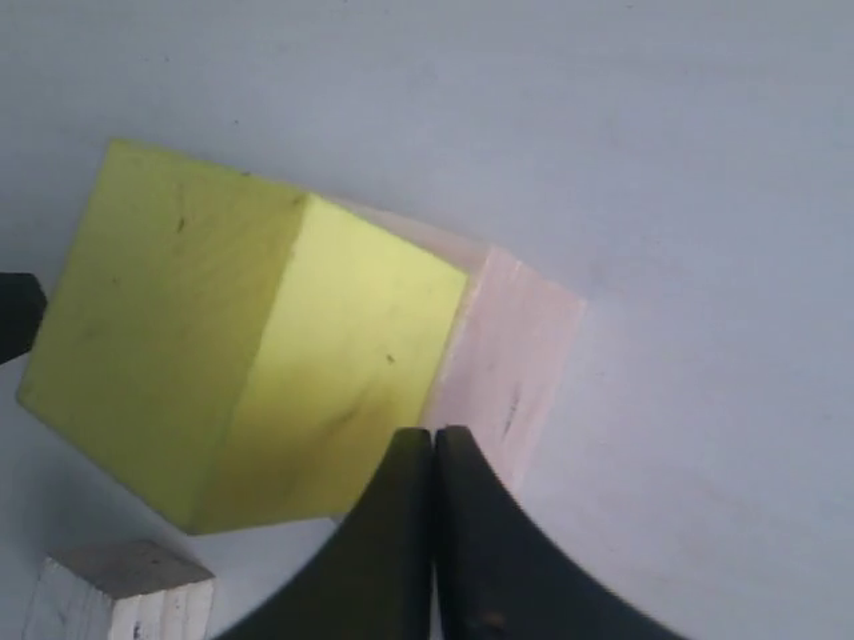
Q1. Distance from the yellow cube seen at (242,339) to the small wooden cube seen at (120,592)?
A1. Just about 0.189 metres.

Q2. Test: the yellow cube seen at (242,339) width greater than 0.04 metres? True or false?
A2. True

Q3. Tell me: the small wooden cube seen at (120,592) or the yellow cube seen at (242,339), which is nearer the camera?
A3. The yellow cube.

